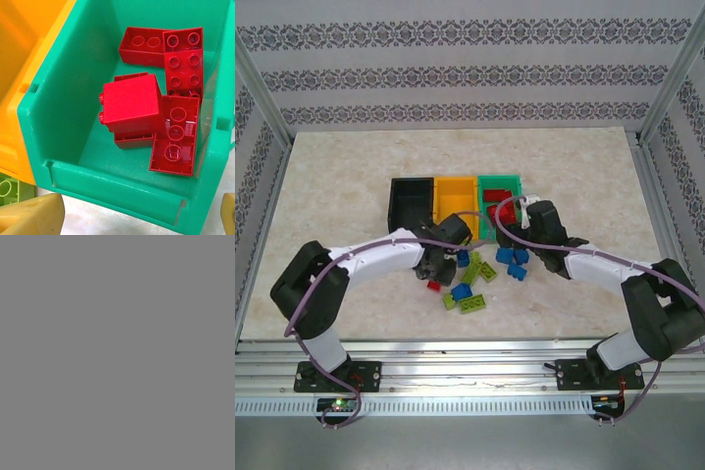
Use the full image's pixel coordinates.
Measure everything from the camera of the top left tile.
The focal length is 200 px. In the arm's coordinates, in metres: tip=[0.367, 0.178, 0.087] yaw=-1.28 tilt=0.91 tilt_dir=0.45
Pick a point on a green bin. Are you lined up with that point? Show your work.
Green bin: at (54, 109)
Spot straight below the gripper: (154, 208)
Error right in the picture ≈ -0.064 m
Error up in the picture ≈ 0.063 m
Picture right, in the arm's axes = (cos(yaw), sin(yaw)) = (cos(-1.28), sin(-1.28)) = (0.287, -0.958)
Picture up, in the arm's axes = (-sin(yaw), cos(yaw)) = (0.958, 0.287)
Move = error right × picture right + error up × picture up = -0.064 × (0.287, -0.958) + 0.063 × (0.958, 0.287) = (0.042, 0.079) m
Target = tip + move = (0.367, 0.178) + (0.042, 0.079) = (0.409, 0.257) m
Length of the move = √(0.042² + 0.079²) = 0.089 m
Lined up (within 0.02 m)? 0.089 ≥ 0.02, so no
